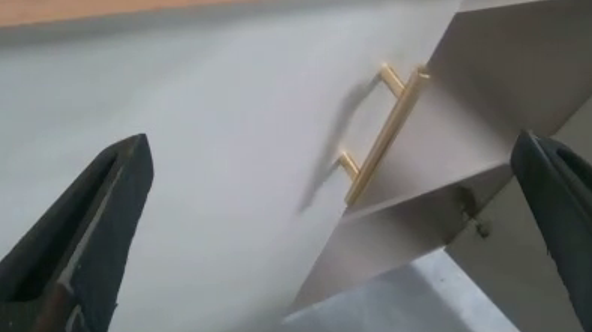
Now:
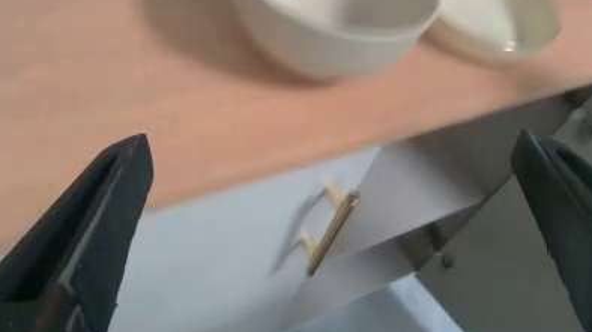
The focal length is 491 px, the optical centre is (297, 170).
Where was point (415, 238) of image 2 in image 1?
[447, 202]
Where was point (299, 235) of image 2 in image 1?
[338, 152]
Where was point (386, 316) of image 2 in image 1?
[412, 296]
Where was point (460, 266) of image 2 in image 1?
[497, 238]
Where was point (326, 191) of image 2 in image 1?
[383, 74]
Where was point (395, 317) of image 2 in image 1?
[422, 298]
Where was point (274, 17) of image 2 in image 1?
out of view
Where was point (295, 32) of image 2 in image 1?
out of view
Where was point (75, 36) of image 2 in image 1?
out of view
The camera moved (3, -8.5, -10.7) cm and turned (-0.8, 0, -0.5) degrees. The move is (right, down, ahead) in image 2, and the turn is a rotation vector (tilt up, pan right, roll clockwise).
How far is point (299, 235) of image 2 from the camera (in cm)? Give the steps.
In image 1: (338, 152)
Lens distortion: small
With the camera's turn undone = (338, 152) rotated by (0.8, 0, 0.5) degrees = (338, 145)
Disparity in y = 145 - 235 = -90 px
Pixels from centre = 145 - 170 = -25 px
Depth = (focal length * move down - pixels from centre * move ahead) / disparity = (491 * (-8.5) - (-25) * (-10.7)) / (-90) = (-4173.5 - 267.5) / (-90) = -4441 / (-90) = 49.3 cm
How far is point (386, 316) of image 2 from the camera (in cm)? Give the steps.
In image 1: (412, 296)
Lens distortion: small
With the camera's turn undone = (412, 296) rotated by (0.8, 0, 0.5) degrees = (411, 290)
Disparity in y = 290 - 316 = -26 px
Pixels from centre = 290 - 170 = 120 px
Depth = (focal length * move down - pixels from centre * move ahead) / disparity = (491 * (-8.5) - 120 * (-10.7)) / (-26) = (-4173.5 - (-1284)) / (-26) = -2889.5 / (-26) = 111.1 cm
